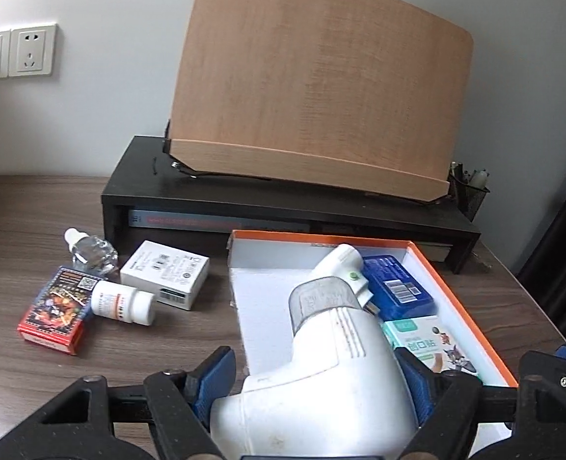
Q: Can you tell how far the black riser near (x=265, y=209) is from the camera? Reply in plain English.
A: The black riser near (x=265, y=209) sits 39.5 centimeters from the camera.
Q: From where this photo was taken, how far away is the wooden book stand near (x=315, y=101)? Reply in plain English.
A: The camera is separated from the wooden book stand near (x=315, y=101) by 43.0 centimeters.
Q: how far is it the spot at pixel (x=424, y=267) to the black riser near (x=265, y=209)
Reply in plain English.
A: The spot at pixel (x=424, y=267) and the black riser near (x=265, y=209) sit about 20.0 centimeters from each other.
Q: Which would the camera see as farther away: the white pill bottle near (x=123, y=305) or the spot at pixel (x=13, y=174)? Reply in plain English.
A: Out of the white pill bottle near (x=123, y=305) and the spot at pixel (x=13, y=174), the one further from the camera is the spot at pixel (x=13, y=174).
Q: Find the distance between the white carton near (x=166, y=273) and the camera. Reply in plain English.
A: The estimated depth of the white carton near (x=166, y=273) from the camera is 34.2 centimeters.
